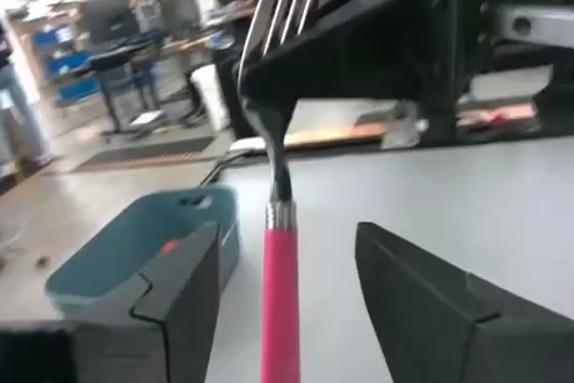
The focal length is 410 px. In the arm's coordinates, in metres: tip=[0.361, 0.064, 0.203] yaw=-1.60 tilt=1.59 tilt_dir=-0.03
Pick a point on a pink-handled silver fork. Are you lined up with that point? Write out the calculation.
Pink-handled silver fork: at (279, 209)
Where the gripper would land if it went straight down: below the picture
Gap right in the picture ≈ -0.003 m
Gap up in the picture ≈ 0.035 m
Picture right, in the arm's axes = (cos(yaw), sin(yaw)) = (cos(-1.60), sin(-1.60)) = (-0.029, -1.000)
Picture up, in the arm's axes = (-sin(yaw), cos(yaw)) = (1.000, -0.029)
Move = gap right · picture right + gap up · picture up = -0.003 · (-0.029, -1.000) + 0.035 · (1.000, -0.029) = (0.035, 0.002) m
Target = tip + move = (0.361, 0.064) + (0.035, 0.002) = (0.396, 0.066) m
Length of the move = √(0.035² + 0.002²) = 0.035 m
Lined up (within 0.02 m)? 0.035 ≥ 0.02, so no
